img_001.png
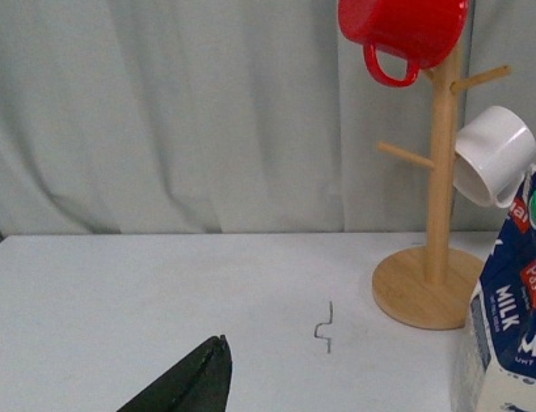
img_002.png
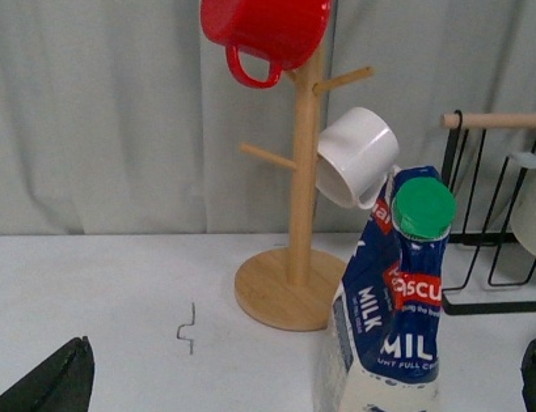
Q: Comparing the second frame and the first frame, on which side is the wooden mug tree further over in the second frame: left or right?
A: left
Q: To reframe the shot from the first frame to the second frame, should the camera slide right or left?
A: right
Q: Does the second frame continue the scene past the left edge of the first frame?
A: no
